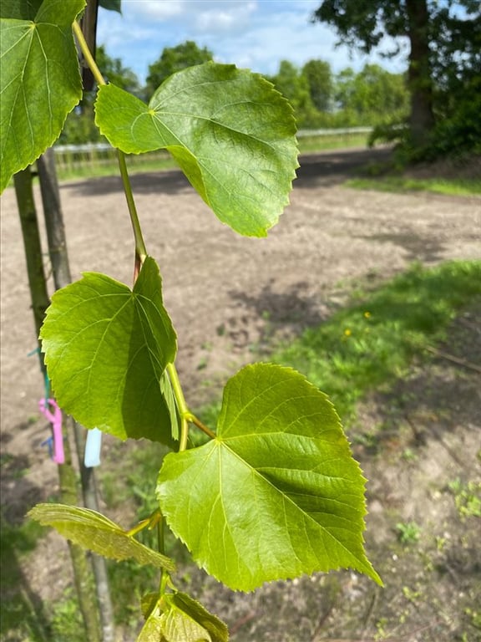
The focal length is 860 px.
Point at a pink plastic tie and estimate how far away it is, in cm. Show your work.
Location: (55, 426)
Opposite edges: (48, 399), (62, 463)
Size in pixels = sqrt((62 - 48)^2 + (463 - 399)^2) = 66 px
Actual size ≈ 4.6 cm
Distance = focal length * actual size / size in pixels = 860 * 4.6 / 66 = 59.9 cm
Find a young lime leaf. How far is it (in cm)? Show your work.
Location: (269, 486)
Opposite edges: (265, 581), (272, 365)
Size in pixels = sqrt((272 - 265)^2 + (581 - 365)^2) = 216 px
Actual size ≈ 7.9 cm
Distance = focal length * actual size / size in pixels = 860 * 7.9 / 216 = 31.5 cm
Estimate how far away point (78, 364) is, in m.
0.330
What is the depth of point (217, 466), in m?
0.320
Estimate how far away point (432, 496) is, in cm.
85.7
